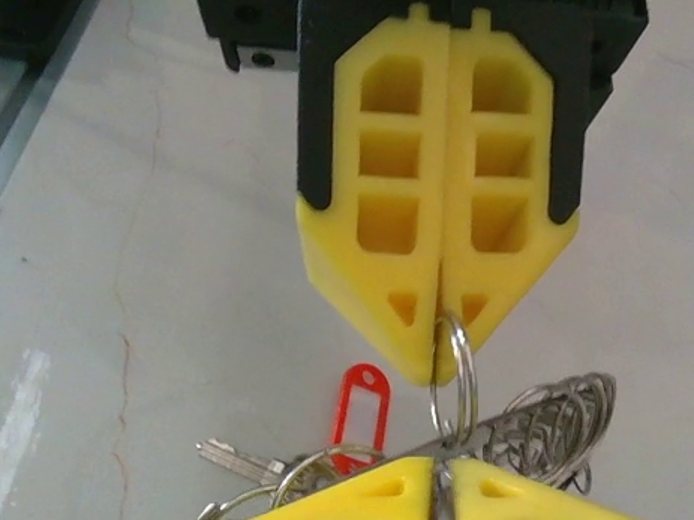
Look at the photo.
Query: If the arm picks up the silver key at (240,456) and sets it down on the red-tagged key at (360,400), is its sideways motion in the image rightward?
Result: yes
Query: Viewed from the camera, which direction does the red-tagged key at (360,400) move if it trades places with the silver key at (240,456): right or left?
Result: left
